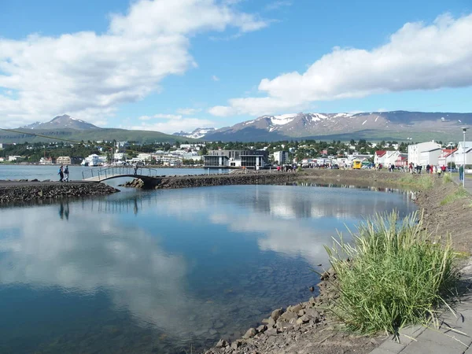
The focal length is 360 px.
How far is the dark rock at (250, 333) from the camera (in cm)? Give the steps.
Opposite edges: (243, 338), (255, 328)
True size ≈ 29.1 cm
Size in pixels = √((255 - 243)² + (338 - 328)²) = 16 px
Depth = focal length · true size / size in pixels = 360 · 29.1 / 16 = 654.8 cm
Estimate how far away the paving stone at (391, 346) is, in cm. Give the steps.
Opposite edges: (377, 347), (405, 345)
True size ≈ 33.5 cm
Size in pixels = √((405 - 377)² + (347 - 345)²) = 28 px
Depth = focal length · true size / size in pixels = 360 · 33.5 / 28 = 430.7 cm
